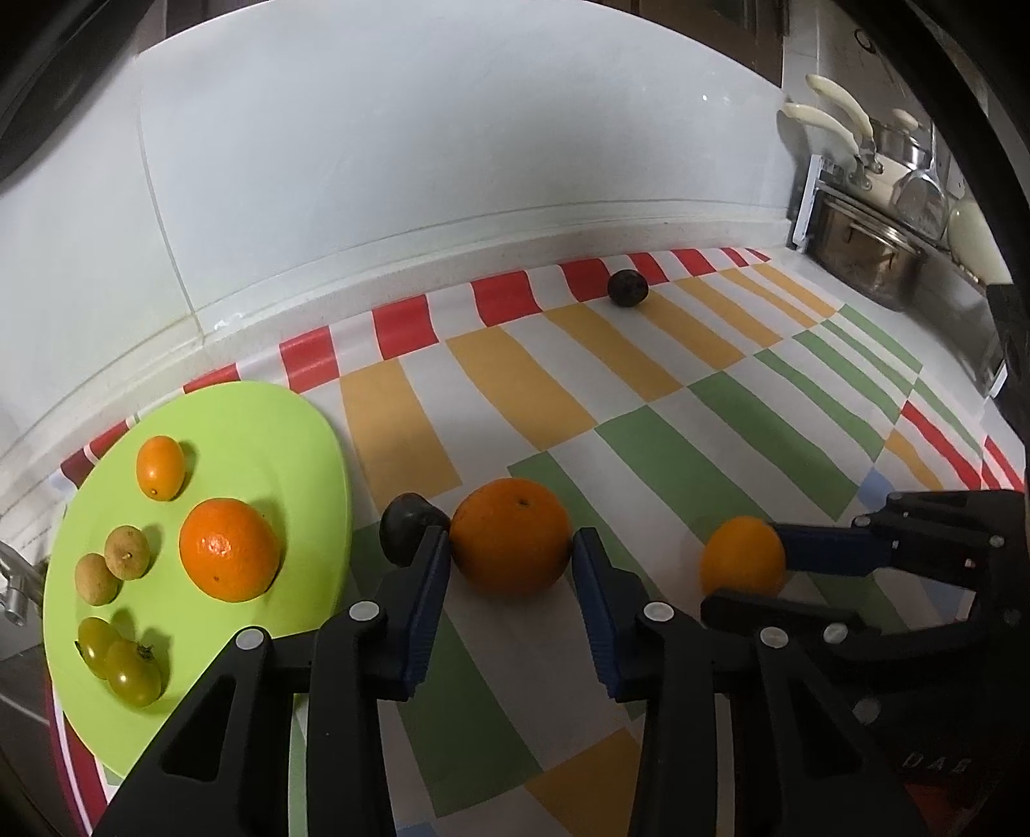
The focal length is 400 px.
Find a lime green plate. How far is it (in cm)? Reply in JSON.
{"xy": [282, 438], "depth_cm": 16.5}
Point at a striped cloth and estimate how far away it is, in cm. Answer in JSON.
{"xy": [676, 451], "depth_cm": 17.8}
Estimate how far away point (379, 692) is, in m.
0.064
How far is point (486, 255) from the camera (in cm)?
25.5
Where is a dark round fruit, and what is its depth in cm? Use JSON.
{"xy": [407, 527], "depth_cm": 13.0}
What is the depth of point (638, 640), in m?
0.072
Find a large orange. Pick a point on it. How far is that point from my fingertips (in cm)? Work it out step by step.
Where the fingertips would meet: pixel (510, 540), depth: about 13.1 cm
Large orange: pixel (511, 536), depth: about 11.2 cm
Forward = object depth - fingertip depth = 11.2 - 13.1 = -1.9 cm
Right of the fingertips: about 0.0 cm
Down from the fingertips: about -0.6 cm
Straight-line distance = sqrt(forward^2 + right^2 + down^2) = sqrt((-1.9)^2 + 0.0^2 + (-0.6)^2) = 2.0 cm
